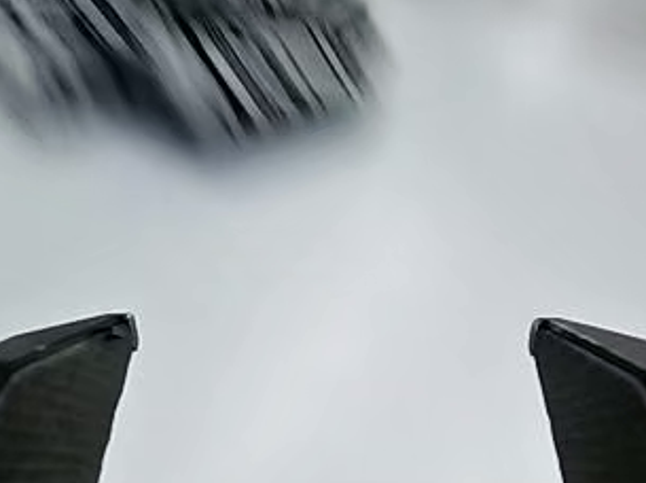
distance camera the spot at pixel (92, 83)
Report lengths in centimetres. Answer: around 22.1cm
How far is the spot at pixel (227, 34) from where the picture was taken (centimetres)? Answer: around 22.6cm
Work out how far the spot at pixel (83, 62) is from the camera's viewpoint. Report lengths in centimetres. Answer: around 22.3cm
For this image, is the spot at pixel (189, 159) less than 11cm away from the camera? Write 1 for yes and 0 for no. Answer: 0
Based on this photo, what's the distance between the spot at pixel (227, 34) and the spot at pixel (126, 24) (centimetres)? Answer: around 3.4cm
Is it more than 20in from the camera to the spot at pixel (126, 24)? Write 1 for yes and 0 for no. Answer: 0
